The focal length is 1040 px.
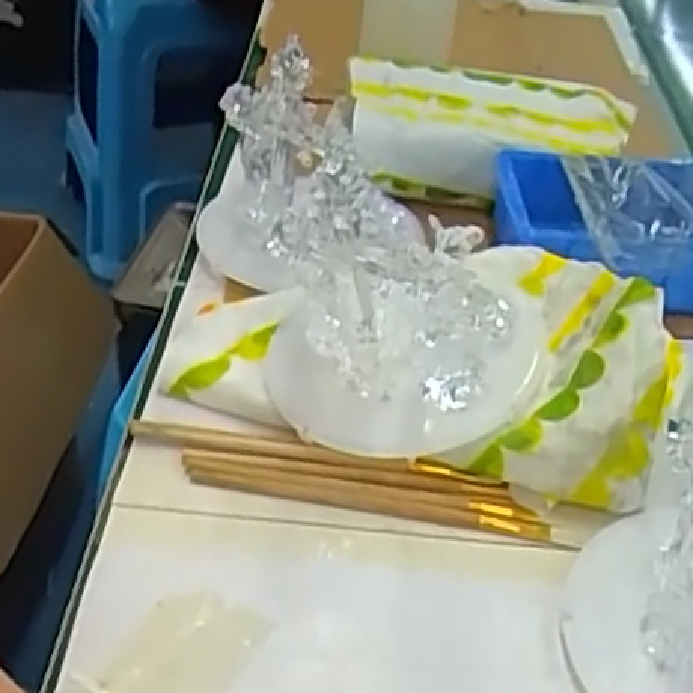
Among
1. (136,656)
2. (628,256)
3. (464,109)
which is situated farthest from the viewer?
(464,109)

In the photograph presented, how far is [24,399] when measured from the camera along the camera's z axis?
125.4cm

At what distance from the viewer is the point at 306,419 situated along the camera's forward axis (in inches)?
18.71

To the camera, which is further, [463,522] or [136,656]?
[463,522]

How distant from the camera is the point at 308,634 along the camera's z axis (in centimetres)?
41.0

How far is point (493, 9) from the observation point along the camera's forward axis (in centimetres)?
93.9

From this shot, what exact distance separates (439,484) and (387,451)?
32 millimetres

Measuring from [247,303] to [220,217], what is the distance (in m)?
0.101

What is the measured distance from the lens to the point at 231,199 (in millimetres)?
633

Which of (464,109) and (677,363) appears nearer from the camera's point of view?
(677,363)

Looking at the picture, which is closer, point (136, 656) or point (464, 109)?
point (136, 656)

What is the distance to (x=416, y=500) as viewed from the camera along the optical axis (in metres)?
0.460

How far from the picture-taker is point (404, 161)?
64.0 cm

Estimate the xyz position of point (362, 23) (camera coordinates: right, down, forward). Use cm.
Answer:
(1.4, -29.7, 94.2)

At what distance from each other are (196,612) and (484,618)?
11.2cm

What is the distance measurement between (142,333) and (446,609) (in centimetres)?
98.1

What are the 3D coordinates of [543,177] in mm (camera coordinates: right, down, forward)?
(114, -98, 599)

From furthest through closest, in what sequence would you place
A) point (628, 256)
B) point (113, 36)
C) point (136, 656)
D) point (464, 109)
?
point (113, 36) → point (464, 109) → point (628, 256) → point (136, 656)

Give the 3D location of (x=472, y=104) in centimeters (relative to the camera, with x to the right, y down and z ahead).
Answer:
(8.0, -15.4, 65.6)

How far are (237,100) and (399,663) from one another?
0.302 m

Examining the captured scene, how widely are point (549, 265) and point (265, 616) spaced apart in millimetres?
225

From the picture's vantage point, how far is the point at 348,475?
465 millimetres

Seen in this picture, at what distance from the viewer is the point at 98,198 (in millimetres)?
1946
